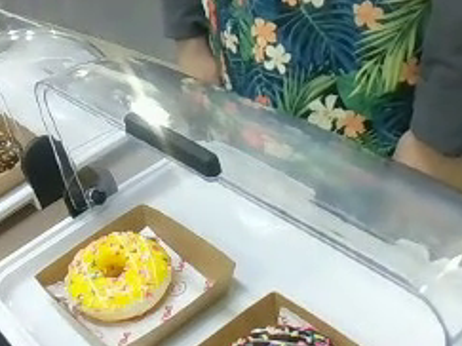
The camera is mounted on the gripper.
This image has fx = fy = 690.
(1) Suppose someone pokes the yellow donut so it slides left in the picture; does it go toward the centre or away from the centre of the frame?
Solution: away from the centre
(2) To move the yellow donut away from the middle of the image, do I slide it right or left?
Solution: left
